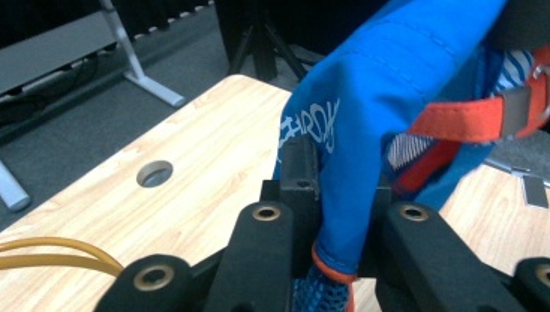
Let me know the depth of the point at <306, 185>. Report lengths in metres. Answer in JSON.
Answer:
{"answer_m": 0.081}
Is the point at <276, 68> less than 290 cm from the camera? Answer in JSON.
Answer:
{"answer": true}
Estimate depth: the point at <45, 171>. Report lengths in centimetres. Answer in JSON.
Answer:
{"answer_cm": 137.9}
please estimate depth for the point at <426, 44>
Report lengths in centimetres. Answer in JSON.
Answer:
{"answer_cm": 8.4}
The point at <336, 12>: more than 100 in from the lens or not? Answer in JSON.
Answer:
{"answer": false}
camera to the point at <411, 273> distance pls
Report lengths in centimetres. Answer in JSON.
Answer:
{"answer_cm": 5.9}
